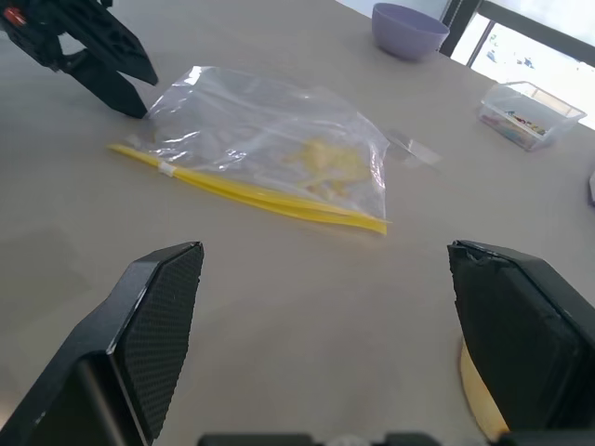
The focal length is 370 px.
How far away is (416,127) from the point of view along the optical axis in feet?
1.450

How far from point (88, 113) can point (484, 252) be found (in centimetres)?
32.6

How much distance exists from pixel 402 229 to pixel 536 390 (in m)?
0.236

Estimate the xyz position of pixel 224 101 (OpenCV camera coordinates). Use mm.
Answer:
(-68, -125, 368)

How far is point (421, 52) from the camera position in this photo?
1.906ft

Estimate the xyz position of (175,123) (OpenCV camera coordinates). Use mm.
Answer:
(-104, -91, 324)

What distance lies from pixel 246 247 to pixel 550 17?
0.875 metres

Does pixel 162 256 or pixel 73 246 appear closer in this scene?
pixel 162 256

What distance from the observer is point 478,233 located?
317 mm

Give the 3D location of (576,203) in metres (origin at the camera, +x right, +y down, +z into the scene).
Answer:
(0.315, -0.025, 0.401)

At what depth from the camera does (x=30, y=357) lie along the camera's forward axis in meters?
0.169

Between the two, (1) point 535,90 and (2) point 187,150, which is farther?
(1) point 535,90

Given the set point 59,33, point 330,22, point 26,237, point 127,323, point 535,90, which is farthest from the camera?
point 330,22

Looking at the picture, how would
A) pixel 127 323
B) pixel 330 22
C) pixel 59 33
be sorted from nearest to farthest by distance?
pixel 127 323
pixel 59 33
pixel 330 22

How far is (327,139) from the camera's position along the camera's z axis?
365 mm

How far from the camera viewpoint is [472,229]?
0.321 meters

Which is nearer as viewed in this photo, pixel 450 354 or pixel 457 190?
pixel 450 354

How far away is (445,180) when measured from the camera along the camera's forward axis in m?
0.369

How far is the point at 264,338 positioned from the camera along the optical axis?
0.203 m

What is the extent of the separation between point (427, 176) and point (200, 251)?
1.031 feet

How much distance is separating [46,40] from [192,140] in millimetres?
124

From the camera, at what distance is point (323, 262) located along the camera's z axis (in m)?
0.253

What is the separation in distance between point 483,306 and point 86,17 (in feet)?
1.009
